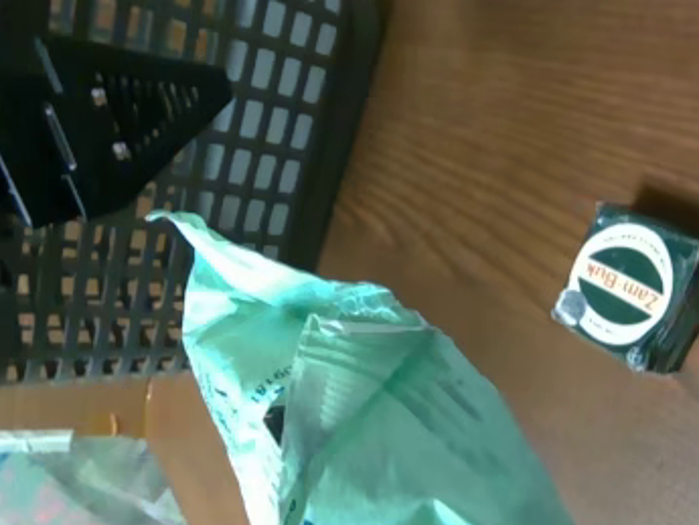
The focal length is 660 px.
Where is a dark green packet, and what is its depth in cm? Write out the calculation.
Pixel: (637, 301)
Edge pixels: (614, 355), (668, 228)
Size in the image = sqrt((668 - 614)^2 + (355 - 228)^2) = 138 px
Physical size: about 6.1 cm
Depth = focal length * physical size / size in the image = 660 * 6.1 / 138 = 29.2 cm
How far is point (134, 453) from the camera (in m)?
1.06
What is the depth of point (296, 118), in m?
0.50
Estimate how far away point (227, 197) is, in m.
0.50
